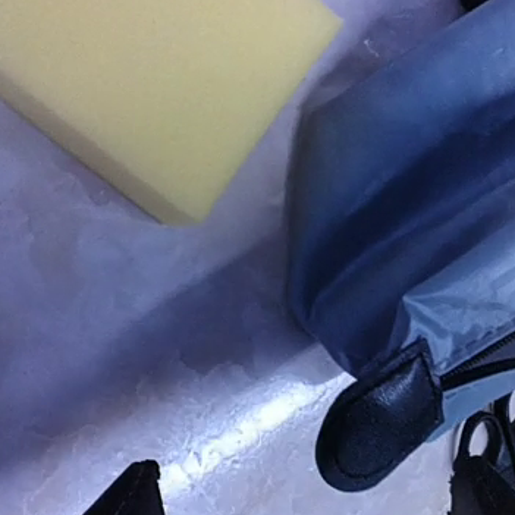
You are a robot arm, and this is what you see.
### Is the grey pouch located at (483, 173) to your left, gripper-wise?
no

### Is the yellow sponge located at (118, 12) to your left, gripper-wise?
yes

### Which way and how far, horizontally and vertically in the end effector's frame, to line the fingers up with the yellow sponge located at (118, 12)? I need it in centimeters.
left: 4.2; up: 8.5

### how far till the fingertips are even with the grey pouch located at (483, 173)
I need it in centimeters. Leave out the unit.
7.2

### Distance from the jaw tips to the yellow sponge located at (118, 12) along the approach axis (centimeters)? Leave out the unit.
5.4

